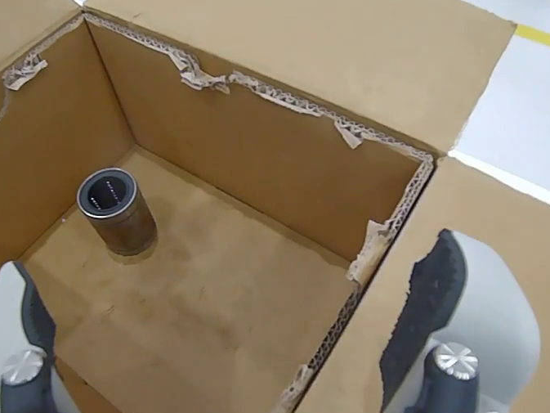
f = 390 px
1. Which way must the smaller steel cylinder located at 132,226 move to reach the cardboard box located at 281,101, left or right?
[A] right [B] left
[A]
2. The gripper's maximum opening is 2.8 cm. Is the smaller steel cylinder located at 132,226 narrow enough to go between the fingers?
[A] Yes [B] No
[B]
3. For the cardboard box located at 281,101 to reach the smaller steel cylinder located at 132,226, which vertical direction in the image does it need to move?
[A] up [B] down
[B]
